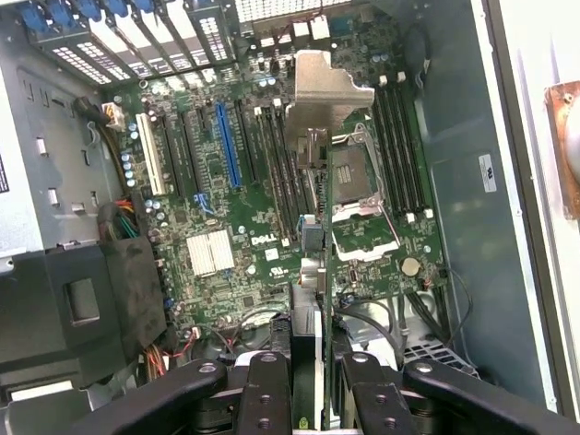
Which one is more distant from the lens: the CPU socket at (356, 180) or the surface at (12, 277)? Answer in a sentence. I think the CPU socket at (356, 180).
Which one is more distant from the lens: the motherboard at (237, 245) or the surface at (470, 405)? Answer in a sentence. I think the motherboard at (237, 245).
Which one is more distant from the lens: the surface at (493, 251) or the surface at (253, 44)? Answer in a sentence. I think the surface at (253, 44).
